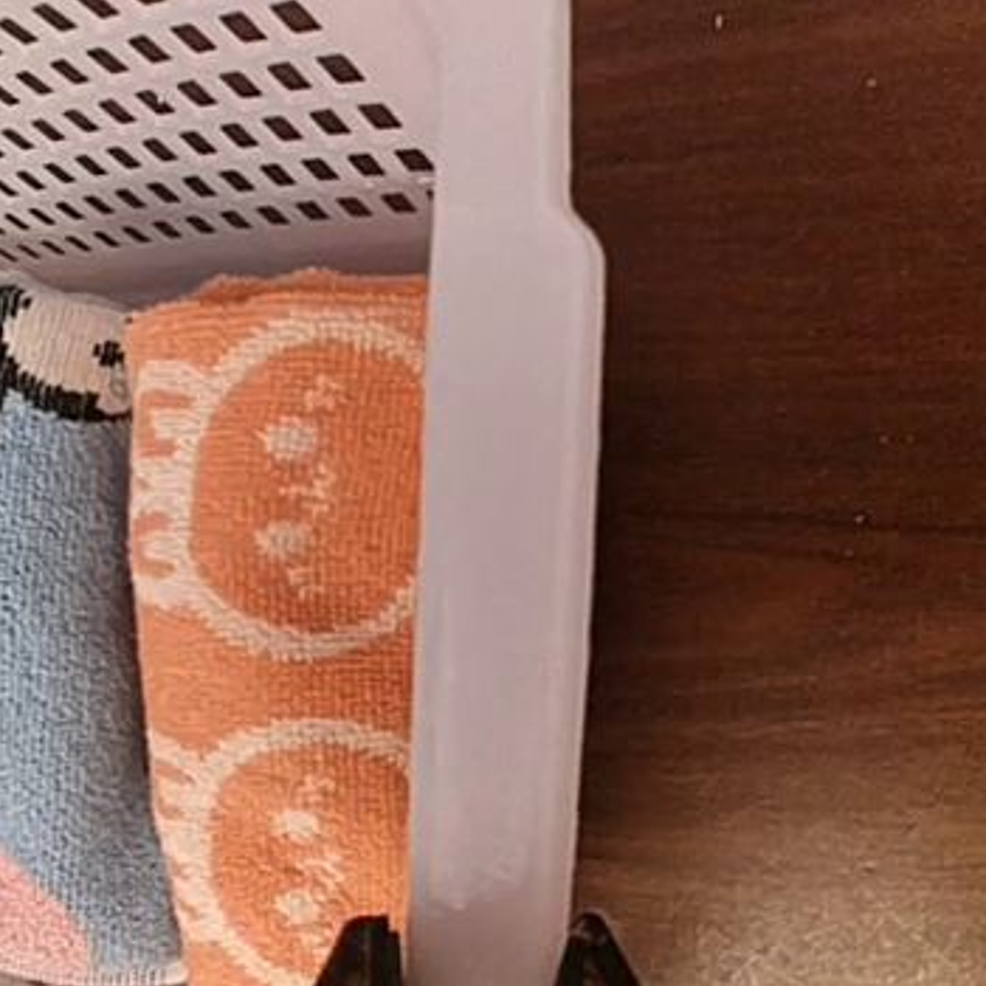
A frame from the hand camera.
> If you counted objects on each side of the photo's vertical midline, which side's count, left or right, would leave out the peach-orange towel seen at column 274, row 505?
Right.
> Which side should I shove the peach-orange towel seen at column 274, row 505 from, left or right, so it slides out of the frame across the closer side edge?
Right.
